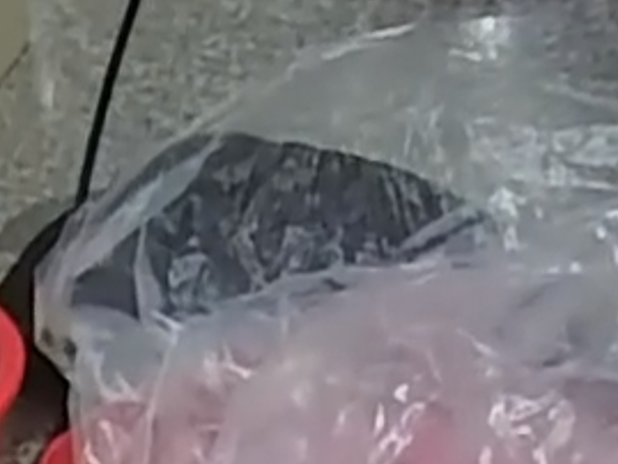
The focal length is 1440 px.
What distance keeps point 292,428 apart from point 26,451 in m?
0.180

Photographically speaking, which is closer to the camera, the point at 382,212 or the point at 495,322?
the point at 495,322

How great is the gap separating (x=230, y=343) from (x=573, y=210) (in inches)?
6.06

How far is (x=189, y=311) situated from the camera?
2.089 ft

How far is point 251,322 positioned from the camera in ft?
2.022

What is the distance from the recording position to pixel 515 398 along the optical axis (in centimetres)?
48.3

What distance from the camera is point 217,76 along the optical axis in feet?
3.302

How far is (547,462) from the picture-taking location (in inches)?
18.92

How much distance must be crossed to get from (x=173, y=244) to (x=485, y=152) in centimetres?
14.8

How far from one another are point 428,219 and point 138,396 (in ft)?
0.491

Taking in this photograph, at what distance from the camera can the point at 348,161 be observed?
66.4 cm

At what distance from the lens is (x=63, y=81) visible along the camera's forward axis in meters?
1.009

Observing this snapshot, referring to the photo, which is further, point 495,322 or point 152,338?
point 152,338

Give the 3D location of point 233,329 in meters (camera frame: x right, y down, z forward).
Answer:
(-0.033, 0.042, 0.617)

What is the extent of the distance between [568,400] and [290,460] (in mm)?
100

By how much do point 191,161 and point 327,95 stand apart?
0.068 m

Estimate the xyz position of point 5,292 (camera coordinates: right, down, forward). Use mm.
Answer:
(-136, 27, 640)

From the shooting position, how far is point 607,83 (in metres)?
0.993

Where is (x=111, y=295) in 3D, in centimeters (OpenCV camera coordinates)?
(-8.7, 2.8, 62.9)

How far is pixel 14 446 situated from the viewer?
0.654 metres
